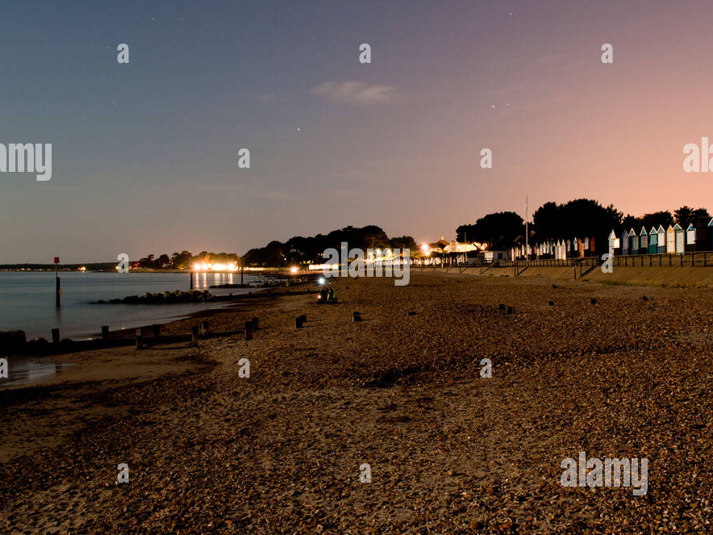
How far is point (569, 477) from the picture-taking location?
6.49 meters

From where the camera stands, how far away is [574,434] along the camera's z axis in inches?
321

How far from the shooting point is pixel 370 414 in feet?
33.6

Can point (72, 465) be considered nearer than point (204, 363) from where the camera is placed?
Yes

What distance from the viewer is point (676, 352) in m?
13.9

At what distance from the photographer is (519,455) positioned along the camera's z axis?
742 centimetres

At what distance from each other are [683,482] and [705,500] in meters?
0.56

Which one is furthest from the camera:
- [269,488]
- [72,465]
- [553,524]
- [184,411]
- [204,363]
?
[204,363]

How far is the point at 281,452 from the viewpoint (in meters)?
8.36

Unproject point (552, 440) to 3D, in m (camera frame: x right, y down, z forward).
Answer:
(3.04, 2.68, 7.99)

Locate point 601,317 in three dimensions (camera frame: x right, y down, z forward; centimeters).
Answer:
(1036, 216, 2217)

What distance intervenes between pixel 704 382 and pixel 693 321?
10437 millimetres

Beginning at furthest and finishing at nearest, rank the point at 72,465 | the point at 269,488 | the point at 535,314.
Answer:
the point at 535,314 > the point at 72,465 > the point at 269,488

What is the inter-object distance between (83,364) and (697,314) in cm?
2434

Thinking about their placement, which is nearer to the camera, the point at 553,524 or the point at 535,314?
the point at 553,524

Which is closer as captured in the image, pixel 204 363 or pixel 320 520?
pixel 320 520

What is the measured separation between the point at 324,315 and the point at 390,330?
9.94 metres

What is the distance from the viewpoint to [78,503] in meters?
7.07

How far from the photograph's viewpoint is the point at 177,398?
13081mm

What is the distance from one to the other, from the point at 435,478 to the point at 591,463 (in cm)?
209

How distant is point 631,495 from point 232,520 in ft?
15.0

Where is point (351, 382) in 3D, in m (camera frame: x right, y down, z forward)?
(-0.13, 2.89, 13.03)

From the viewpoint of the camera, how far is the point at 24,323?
45.6 m
